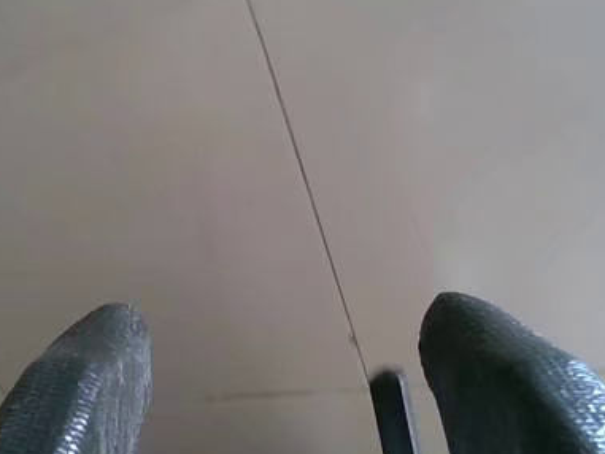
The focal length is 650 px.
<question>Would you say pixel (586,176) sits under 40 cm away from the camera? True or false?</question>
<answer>True.</answer>
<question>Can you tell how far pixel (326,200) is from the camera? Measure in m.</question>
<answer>0.314 m.</answer>
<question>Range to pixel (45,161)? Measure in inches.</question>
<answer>12.8 in.</answer>
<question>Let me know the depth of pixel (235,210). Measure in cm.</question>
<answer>32.2 cm.</answer>
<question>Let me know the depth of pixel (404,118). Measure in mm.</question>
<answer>288 mm.</answer>
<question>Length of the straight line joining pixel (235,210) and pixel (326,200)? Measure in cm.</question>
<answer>4.5 cm.</answer>
